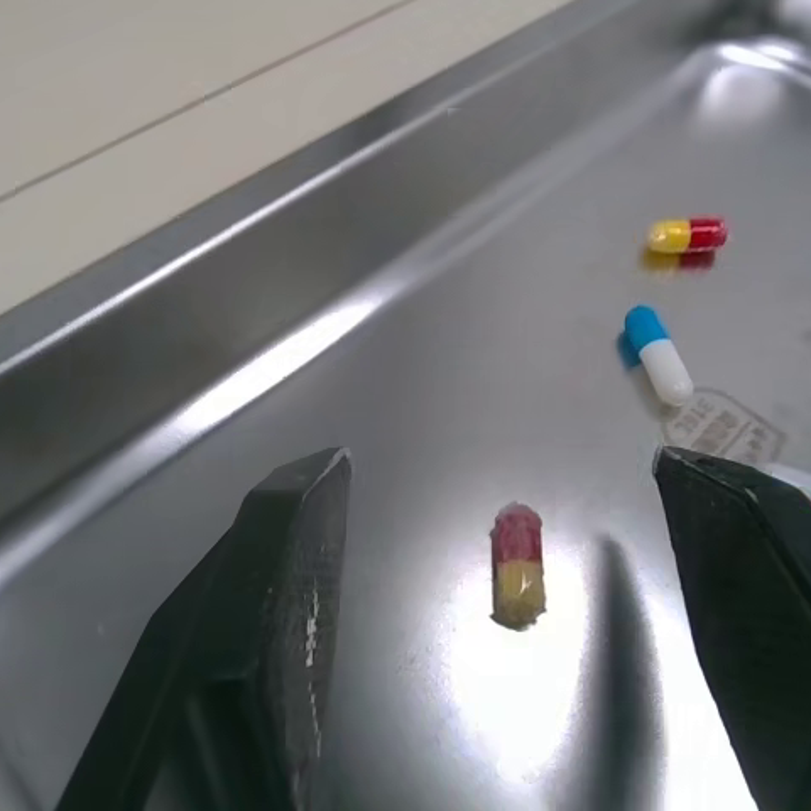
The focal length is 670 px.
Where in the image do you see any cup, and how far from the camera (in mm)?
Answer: I can't find the cup in this picture.
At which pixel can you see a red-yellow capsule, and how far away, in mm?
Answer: (x=516, y=563), 113 millimetres
